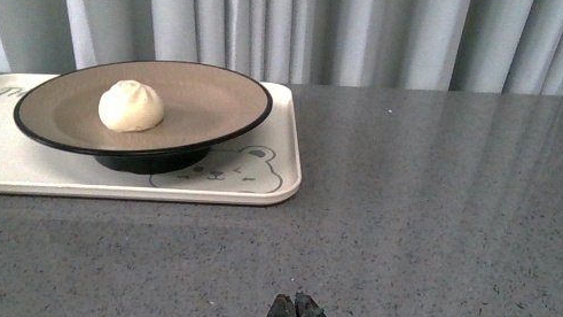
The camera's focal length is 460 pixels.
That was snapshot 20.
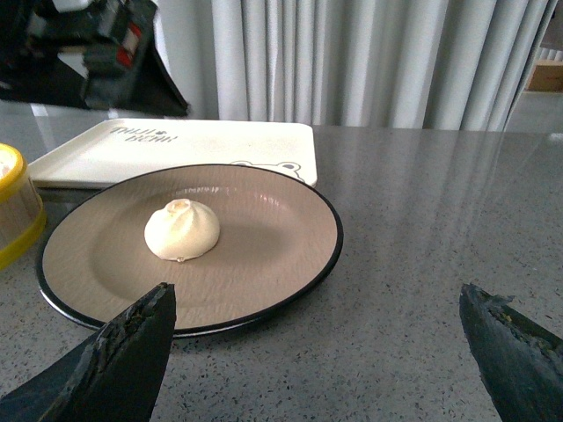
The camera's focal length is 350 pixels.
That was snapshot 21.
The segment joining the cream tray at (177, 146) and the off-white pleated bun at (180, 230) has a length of 34.7 centimetres.
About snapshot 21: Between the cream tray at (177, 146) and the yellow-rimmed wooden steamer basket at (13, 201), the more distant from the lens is the cream tray.
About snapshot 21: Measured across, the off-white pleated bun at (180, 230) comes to 5.8 centimetres.
